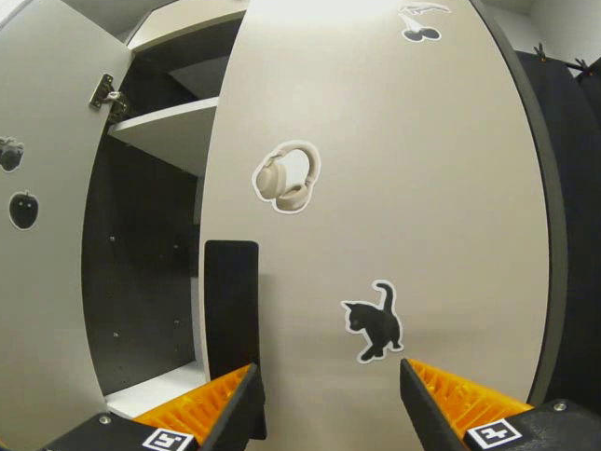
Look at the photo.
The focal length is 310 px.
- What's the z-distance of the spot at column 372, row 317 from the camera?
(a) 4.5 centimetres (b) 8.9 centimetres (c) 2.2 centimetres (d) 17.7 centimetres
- d
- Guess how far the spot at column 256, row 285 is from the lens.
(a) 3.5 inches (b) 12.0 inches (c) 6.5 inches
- c
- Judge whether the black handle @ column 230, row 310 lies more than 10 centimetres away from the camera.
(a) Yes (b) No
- a
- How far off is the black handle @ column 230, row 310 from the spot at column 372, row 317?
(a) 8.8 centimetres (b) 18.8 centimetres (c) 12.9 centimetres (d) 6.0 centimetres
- a
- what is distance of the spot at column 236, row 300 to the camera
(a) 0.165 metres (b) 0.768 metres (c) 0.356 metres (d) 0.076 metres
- a
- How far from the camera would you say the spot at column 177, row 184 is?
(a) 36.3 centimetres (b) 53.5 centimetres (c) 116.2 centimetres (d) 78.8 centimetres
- b
